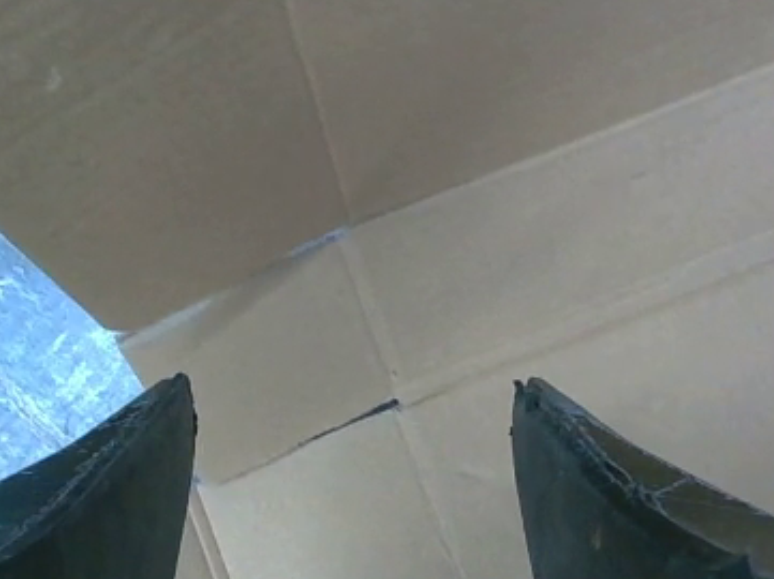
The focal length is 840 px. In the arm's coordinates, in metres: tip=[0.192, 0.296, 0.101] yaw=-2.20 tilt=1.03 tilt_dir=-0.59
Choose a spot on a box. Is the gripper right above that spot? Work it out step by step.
Box: pixel (706, 136)
Going straight down, the gripper lands at: (370, 409)
Error right in the picture ≈ 0.096 m
Error up in the picture ≈ 0.076 m
Picture right, in the arm's axes = (cos(yaw), sin(yaw)) = (cos(-2.20), sin(-2.20)) = (-0.589, -0.808)
Picture up, in the arm's axes = (-sin(yaw), cos(yaw)) = (0.808, -0.589)
Move = error right * picture right + error up * picture up = 0.096 * (-0.589, -0.808) + 0.076 * (0.808, -0.589) = (0.005, -0.122) m
Target = tip + move = (0.192, 0.296) + (0.005, -0.122) = (0.197, 0.174) m
Distance to move = sqrt(0.005^2 + (-0.122)^2) = 0.122 m
Lined up (within 0.02 m)? 0.122 >= 0.02, so no
